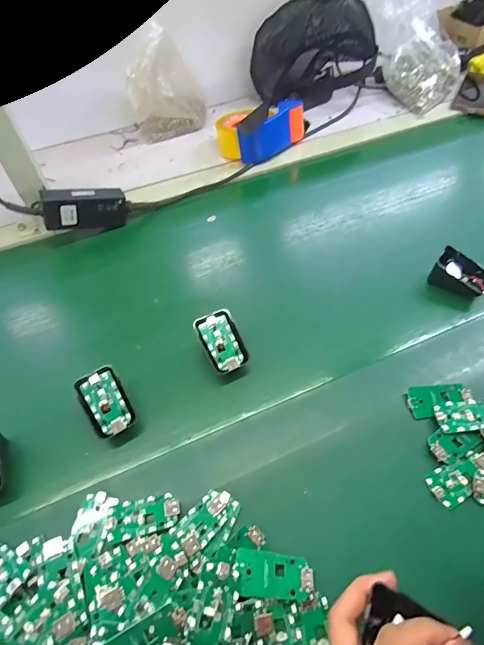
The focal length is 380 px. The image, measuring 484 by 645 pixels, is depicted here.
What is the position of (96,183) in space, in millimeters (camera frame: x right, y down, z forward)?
(-253, -242, 668)

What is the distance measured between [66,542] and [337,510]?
236 millimetres

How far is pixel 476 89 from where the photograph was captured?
2.887 ft

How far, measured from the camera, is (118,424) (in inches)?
15.05

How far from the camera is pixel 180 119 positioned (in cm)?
74.7

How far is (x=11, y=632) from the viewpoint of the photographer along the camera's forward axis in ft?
0.917

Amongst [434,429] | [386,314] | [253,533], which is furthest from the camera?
[386,314]

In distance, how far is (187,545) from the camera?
315 mm

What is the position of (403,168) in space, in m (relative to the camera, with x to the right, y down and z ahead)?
(0.319, -0.306, 0.760)

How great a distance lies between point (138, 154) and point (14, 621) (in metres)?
0.697

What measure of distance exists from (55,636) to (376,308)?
57.7 cm

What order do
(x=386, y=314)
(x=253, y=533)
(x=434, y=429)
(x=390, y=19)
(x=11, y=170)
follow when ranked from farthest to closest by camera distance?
(x=390, y=19) > (x=386, y=314) > (x=11, y=170) > (x=434, y=429) > (x=253, y=533)

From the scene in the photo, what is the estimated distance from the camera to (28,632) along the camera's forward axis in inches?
11.11

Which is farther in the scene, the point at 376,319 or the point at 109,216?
the point at 376,319

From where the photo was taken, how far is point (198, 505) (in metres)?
0.343

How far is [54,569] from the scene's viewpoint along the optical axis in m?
0.313

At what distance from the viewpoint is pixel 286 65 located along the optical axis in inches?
32.34

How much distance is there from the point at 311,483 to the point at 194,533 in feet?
0.373

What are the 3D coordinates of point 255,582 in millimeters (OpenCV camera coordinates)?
(11, 204, 302)

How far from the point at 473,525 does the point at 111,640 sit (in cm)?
30.3

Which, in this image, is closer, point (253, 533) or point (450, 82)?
point (253, 533)

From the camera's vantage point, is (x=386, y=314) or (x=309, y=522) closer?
(x=309, y=522)

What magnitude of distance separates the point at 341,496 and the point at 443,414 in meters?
0.131
